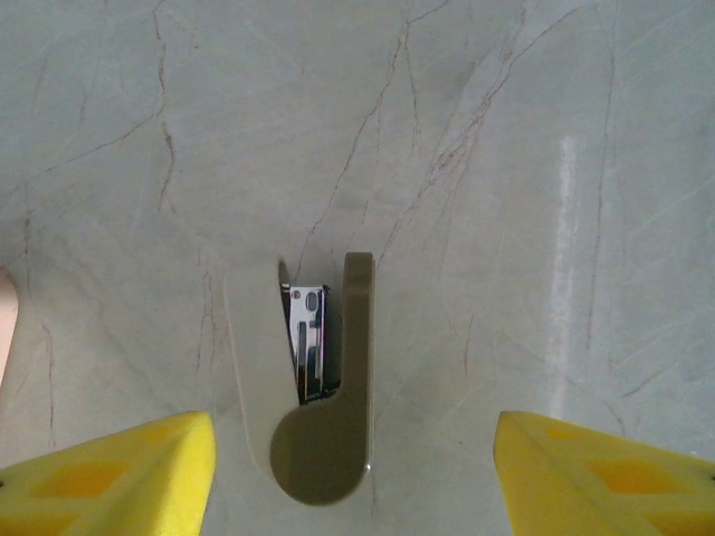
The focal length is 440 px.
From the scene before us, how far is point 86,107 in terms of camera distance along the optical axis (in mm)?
146

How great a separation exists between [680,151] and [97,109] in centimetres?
19.3

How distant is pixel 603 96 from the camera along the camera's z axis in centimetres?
14.3

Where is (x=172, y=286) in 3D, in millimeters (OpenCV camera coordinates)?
(-58, 5, 141)

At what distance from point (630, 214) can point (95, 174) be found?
0.576 ft

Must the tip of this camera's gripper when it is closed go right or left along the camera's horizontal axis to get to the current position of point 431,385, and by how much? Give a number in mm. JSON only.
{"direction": "right", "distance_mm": 24}

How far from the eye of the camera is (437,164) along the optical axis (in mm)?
143

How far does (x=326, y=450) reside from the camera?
0.110 metres

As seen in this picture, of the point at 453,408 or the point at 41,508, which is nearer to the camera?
the point at 41,508

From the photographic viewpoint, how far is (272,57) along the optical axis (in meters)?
0.146

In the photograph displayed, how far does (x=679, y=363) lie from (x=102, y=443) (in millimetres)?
158

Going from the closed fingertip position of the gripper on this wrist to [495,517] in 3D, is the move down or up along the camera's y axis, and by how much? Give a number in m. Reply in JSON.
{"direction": "down", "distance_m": 0.041}

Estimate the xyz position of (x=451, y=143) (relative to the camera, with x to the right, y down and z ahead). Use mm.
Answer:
(33, -41, 143)

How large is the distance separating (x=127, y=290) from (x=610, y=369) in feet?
0.510

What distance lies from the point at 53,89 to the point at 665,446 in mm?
230

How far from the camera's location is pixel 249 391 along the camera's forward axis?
0.389ft

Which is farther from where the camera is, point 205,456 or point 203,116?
point 203,116

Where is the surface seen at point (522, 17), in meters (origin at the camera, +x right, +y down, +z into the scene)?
(0.058, -0.085, 0.146)

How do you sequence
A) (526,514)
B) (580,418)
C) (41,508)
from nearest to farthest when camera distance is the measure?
(41,508) < (526,514) < (580,418)

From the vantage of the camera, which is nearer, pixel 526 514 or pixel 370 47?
pixel 526 514

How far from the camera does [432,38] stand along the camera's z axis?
14.6cm

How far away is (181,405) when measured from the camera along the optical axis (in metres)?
0.138

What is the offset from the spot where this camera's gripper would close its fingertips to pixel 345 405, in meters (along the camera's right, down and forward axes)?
(-0.002, -0.001, 0.018)

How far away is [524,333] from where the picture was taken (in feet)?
0.452

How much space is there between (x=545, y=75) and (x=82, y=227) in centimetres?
16.1

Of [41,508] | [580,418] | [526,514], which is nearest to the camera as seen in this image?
[41,508]

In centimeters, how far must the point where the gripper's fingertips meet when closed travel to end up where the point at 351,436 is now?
1.8
